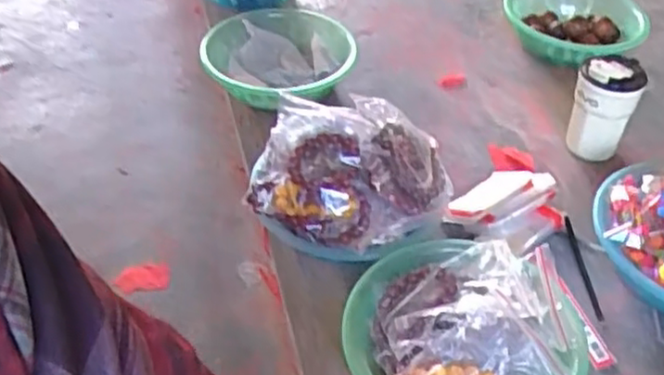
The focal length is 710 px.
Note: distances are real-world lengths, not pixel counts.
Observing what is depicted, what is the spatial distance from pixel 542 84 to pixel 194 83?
0.740 m

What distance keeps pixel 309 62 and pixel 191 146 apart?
0.943 feet

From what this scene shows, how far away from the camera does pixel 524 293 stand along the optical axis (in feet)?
2.374

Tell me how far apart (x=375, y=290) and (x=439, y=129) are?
424 millimetres

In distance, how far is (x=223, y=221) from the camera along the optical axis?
1.175 metres

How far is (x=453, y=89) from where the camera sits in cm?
114.8

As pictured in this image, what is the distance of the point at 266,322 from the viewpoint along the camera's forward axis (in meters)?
1.115

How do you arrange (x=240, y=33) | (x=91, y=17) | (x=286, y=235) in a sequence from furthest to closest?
(x=91, y=17), (x=240, y=33), (x=286, y=235)

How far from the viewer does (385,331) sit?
28.93 inches

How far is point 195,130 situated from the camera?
1.368 m

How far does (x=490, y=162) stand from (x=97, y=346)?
84.0cm

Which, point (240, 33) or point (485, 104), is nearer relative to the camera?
point (485, 104)

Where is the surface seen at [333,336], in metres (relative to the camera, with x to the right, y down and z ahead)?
(0.002, 0.164, 0.785)

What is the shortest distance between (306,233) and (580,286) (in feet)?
1.176

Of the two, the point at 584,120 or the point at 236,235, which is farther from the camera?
the point at 236,235

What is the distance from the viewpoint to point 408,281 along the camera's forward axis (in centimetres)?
77.5

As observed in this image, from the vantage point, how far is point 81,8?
6.011 ft

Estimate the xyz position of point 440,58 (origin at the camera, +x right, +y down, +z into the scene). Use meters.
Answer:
(0.185, -0.218, 1.196)

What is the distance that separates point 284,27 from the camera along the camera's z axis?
122.7 cm

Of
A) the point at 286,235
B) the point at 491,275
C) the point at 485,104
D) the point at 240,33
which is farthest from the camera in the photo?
the point at 240,33

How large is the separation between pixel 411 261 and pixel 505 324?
134mm

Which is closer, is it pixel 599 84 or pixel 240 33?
pixel 599 84

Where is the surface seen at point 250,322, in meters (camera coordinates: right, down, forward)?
(-0.128, 0.213, 1.129)
